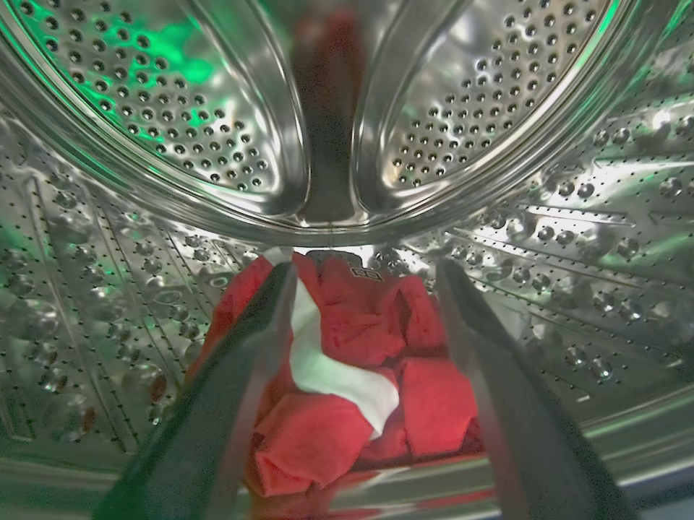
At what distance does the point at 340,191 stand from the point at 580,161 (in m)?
0.23

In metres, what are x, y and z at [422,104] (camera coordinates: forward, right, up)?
(0.322, 0.070, 0.145)

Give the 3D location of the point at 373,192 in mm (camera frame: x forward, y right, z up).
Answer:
(389, 29, 74)

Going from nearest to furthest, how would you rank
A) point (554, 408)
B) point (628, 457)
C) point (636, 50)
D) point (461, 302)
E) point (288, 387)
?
point (554, 408) → point (461, 302) → point (628, 457) → point (288, 387) → point (636, 50)

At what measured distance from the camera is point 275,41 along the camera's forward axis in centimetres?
28.2

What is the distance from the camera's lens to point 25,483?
4.83 inches

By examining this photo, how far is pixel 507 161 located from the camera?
0.35 m

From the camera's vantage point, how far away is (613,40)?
272mm

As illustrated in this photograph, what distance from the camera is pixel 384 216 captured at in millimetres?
400

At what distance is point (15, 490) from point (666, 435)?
228 millimetres

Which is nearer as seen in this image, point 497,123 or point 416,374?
point 416,374

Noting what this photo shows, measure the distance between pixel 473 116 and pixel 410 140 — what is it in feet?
0.21

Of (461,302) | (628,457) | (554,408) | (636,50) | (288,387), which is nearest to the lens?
(554,408)

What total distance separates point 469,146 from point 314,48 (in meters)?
0.17

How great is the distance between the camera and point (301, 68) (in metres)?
0.30

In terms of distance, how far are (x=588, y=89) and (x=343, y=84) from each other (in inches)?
8.63

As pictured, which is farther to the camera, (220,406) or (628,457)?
(628,457)

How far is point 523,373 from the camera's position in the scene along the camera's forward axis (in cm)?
6.7

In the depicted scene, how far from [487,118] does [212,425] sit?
0.35m

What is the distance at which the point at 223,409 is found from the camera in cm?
6.8

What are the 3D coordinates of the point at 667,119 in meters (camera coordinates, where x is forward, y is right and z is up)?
(0.248, 0.248, 0.109)

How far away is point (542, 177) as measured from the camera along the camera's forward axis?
33.1cm
